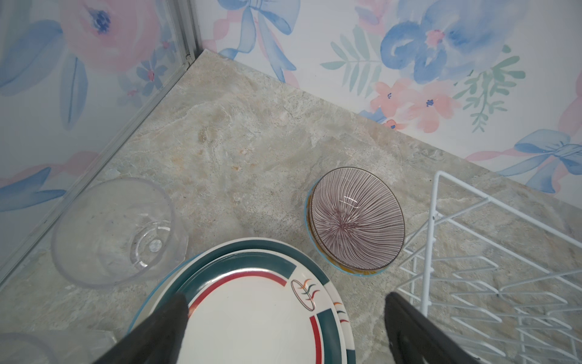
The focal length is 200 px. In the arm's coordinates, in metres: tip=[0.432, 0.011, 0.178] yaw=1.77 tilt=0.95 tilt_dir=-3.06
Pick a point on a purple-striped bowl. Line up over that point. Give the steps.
Purple-striped bowl: at (355, 221)
Where the gripper would land: (261, 301)
Offset right in the picture ≈ 0.125 m
Offset up in the picture ≈ 0.091 m
Picture right, in the arm's axes = (cos(yaw), sin(yaw)) = (cos(1.77), sin(1.77)) = (-0.198, 0.980)
Picture up, in the arm's axes = (-sin(yaw), cos(yaw)) = (-0.980, -0.198)
Move = offset right · picture right + offset up · picture up = 0.125 · (-0.198, 0.980) + 0.091 · (-0.980, -0.198) = (-0.114, 0.104) m
New position = tip + move = (0.432, 0.011) + (-0.114, 0.104) = (0.318, 0.115) m
Length of the move = √((-0.114)² + 0.104²) = 0.154 m
Lined up before the move (within 0.02 m)? 0.154 ≥ 0.02, so no
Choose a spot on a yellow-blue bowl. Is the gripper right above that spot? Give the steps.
Yellow-blue bowl: at (348, 270)
Where the gripper would land: (261, 301)
Offset right in the picture ≈ 0.089 m
Offset up in the picture ≈ 0.028 m
Picture right, in the arm's axes = (cos(yaw), sin(yaw)) = (cos(1.77), sin(1.77)) = (-0.198, 0.980)
Picture up, in the arm's axes = (-sin(yaw), cos(yaw)) = (-0.980, -0.198)
Move = offset right · picture right + offset up · picture up = 0.089 · (-0.198, 0.980) + 0.028 · (-0.980, -0.198) = (-0.045, 0.082) m
New position = tip + move = (0.432, 0.011) + (-0.045, 0.082) = (0.387, 0.093) m
Length of the move = √((-0.045)² + 0.082²) = 0.094 m
Lined up (within 0.02 m)? 0.094 ≥ 0.02, so no
